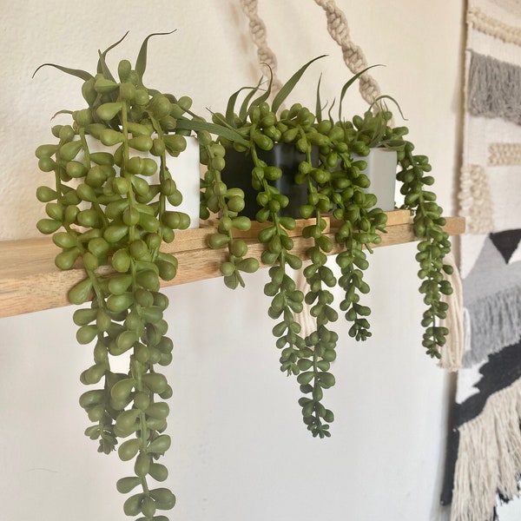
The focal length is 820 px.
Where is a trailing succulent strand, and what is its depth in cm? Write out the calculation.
Pixel: (329, 201)
Edges: (293, 76), (329, 433)
Apparent size = √((329 - 293)² + (433 - 76)²) = 359 px
Physical size ≈ 33.7 cm
Distance = focal length · physical size / apparent size = 820 · 33.7 / 359 = 77.0 cm
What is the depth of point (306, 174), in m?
0.747
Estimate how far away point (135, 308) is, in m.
0.560
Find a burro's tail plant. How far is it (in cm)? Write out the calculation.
Pixel: (119, 260)
Edges: (108, 49), (140, 517)
Apparent size = √((140 - 108)² + (517 - 49)²) = 469 px
Physical size ≈ 33.2 cm
Distance = focal length · physical size / apparent size = 820 · 33.2 / 469 = 58.0 cm
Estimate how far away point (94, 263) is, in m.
0.565
